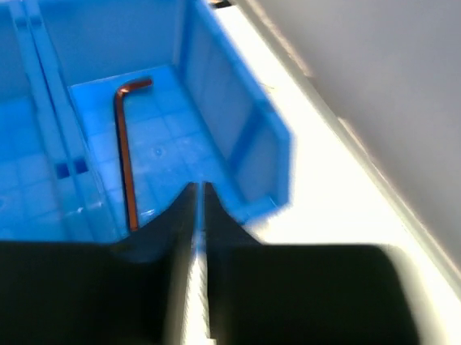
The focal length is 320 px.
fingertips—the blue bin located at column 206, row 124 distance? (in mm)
The gap is 209 mm.
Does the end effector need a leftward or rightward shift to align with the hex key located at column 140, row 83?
Left, I think.
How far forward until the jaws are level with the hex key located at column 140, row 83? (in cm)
21.0 cm along the approach axis.
